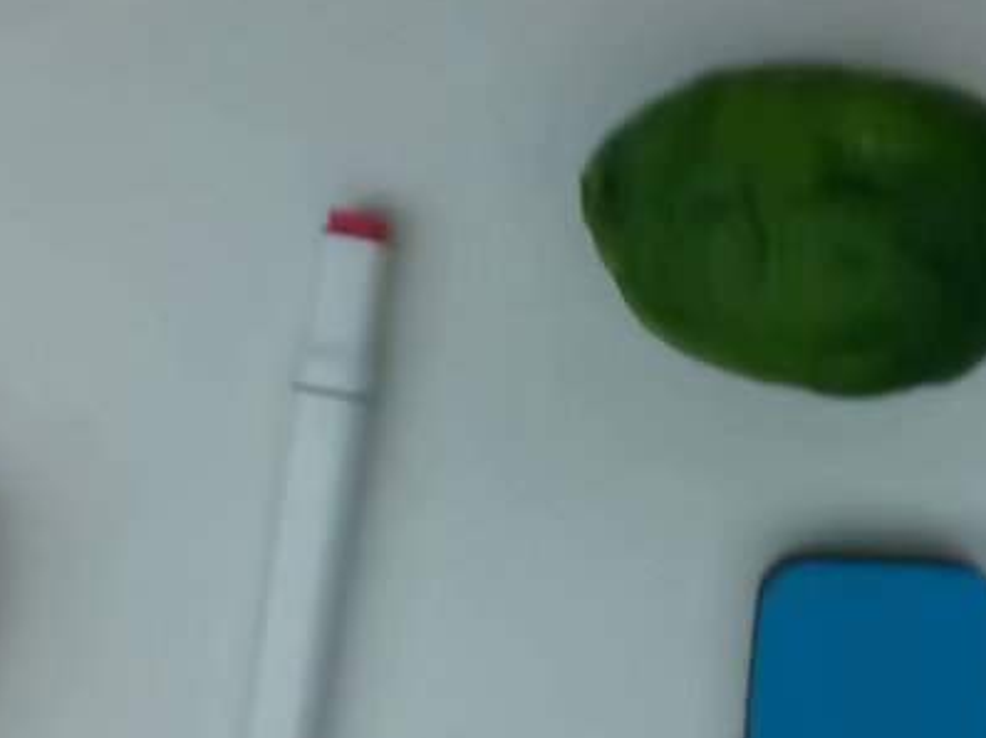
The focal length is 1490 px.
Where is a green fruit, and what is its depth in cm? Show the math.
Location: (823, 229)
Edge pixels: (787, 384), (857, 67)
Size in pixels = √((857 − 787)² + (384 − 67)²) = 325 px
Physical size ≈ 5.5 cm
Distance = focal length × physical size ÷ size in pixels = 1490 × 5.5 ÷ 325 = 25.2 cm
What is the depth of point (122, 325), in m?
0.322
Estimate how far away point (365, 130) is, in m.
0.316
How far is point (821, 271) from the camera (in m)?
0.251
